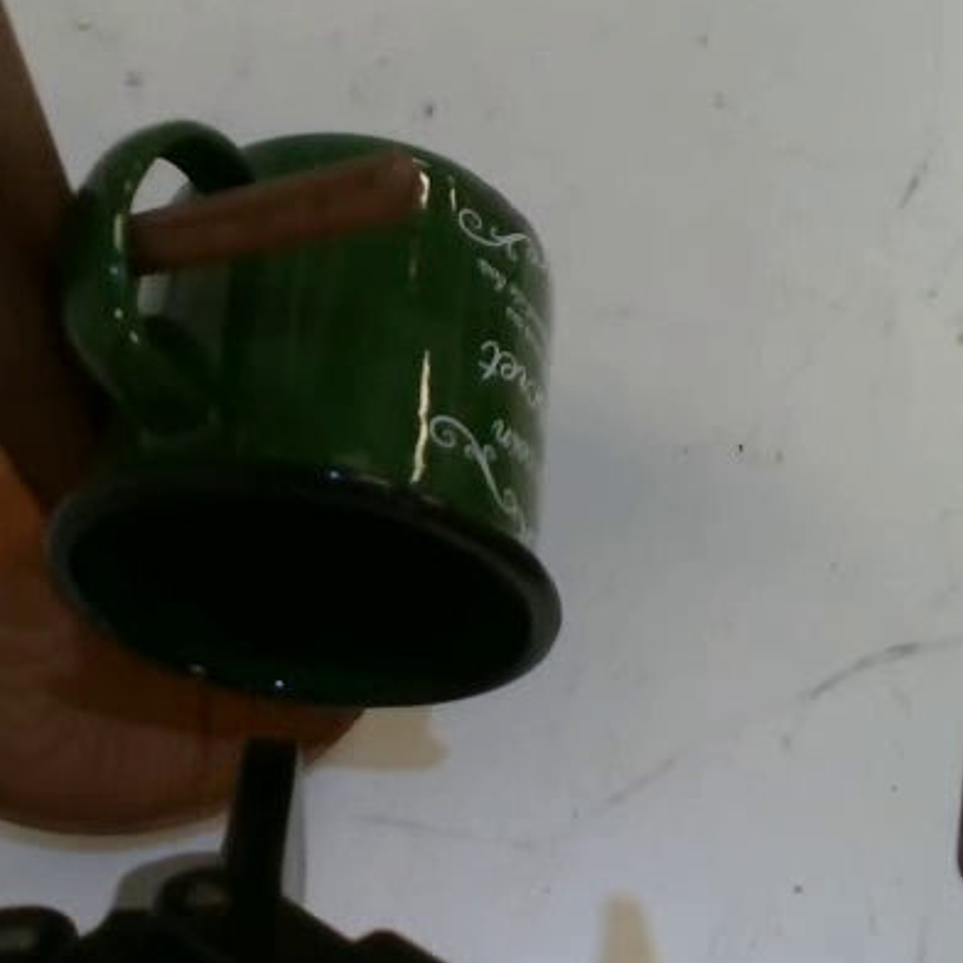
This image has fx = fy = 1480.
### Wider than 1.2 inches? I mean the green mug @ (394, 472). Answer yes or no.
Yes.

